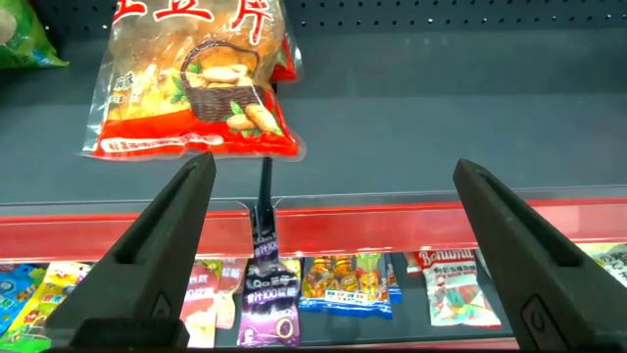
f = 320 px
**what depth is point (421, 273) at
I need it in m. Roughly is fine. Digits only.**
0.61

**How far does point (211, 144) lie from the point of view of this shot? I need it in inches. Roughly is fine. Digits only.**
11

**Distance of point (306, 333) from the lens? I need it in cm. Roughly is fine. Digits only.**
55

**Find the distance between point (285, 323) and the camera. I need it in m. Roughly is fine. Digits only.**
0.56

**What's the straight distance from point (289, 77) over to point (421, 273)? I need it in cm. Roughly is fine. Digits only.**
46

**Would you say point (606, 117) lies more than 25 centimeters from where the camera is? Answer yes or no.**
yes

